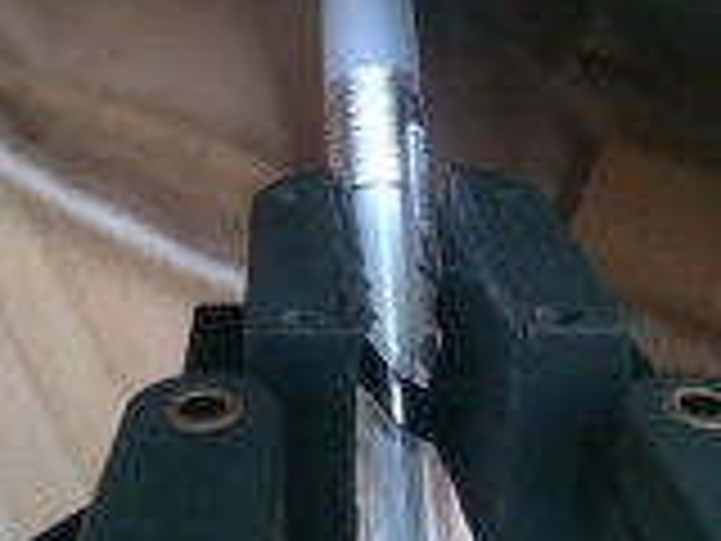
### Can you tell how far the silver pen at (362, 38) is from the camera?
Around 10.8 centimeters.

### Tell me the distance from the viewpoint to the spot at pixel (200, 38).
Around 15.4 centimeters.

### Answer this for the image: the spot at pixel (141, 421) closer to the camera than the spot at pixel (15, 331)?
yep

